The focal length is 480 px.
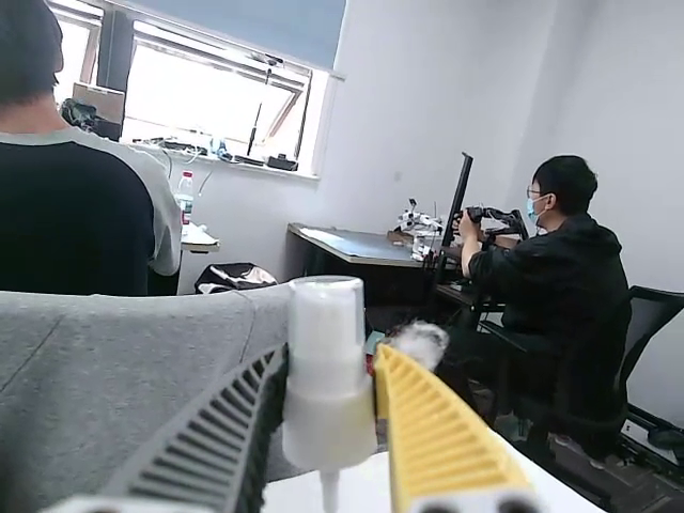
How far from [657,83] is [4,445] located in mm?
3134

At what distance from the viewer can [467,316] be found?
87.23 inches

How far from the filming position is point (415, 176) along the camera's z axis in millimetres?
3039

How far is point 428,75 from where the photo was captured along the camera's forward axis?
2.922 meters

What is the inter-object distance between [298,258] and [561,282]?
4.636ft

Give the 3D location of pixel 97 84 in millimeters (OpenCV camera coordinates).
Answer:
(-1080, -763, 2140)

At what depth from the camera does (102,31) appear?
6.898ft

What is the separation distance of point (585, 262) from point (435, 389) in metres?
1.917

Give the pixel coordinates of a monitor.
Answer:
(457, 208)

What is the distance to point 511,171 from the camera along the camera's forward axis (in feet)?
10.594

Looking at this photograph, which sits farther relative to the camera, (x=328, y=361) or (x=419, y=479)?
(x=328, y=361)

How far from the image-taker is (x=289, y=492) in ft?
1.741

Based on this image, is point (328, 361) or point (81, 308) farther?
point (81, 308)

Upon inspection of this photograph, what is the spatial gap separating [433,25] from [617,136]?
1.238 metres

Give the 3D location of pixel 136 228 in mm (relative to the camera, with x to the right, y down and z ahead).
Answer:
(-351, -50, 824)

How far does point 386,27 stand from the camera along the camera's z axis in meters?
2.712

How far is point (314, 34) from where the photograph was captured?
247.5 cm

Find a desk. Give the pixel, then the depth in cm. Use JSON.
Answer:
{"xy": [347, 246], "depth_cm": 242.1}

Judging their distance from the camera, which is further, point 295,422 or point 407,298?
point 407,298

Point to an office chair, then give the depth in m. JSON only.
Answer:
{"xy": [648, 321], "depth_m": 1.840}
